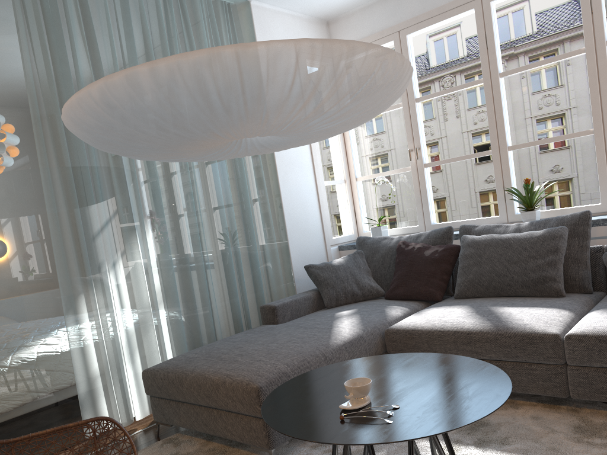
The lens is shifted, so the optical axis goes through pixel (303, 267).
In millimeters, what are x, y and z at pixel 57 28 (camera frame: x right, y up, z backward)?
(-1351, 1307, -2876)

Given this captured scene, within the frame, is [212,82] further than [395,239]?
No

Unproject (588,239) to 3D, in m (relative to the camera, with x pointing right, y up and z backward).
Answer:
(1.67, 0.16, -3.07)

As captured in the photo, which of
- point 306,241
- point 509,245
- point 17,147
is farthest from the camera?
point 306,241

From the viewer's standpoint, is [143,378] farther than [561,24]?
No

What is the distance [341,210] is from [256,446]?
128 ft

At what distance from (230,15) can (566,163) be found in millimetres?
57292

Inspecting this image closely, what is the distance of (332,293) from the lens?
147 inches

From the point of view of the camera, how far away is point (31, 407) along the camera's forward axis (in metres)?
2.67

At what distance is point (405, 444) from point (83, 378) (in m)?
1.75

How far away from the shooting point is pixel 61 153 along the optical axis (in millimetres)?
2856

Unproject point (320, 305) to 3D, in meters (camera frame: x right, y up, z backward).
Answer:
(0.13, -0.29, -3.84)

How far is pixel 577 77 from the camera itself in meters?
51.5

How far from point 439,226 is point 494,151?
28.7 inches

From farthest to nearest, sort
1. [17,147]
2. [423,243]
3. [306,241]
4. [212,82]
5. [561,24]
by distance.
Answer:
[561,24] > [306,241] > [423,243] > [17,147] > [212,82]

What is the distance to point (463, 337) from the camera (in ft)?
8.79

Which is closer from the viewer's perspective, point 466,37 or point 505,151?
point 505,151

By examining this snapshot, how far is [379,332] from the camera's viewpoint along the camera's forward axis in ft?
9.91

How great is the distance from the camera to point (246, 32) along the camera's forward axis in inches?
155

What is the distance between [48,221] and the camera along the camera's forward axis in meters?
2.78

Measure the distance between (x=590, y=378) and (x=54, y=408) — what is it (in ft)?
8.61

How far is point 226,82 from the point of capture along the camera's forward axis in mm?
1630

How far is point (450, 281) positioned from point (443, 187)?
61.7m
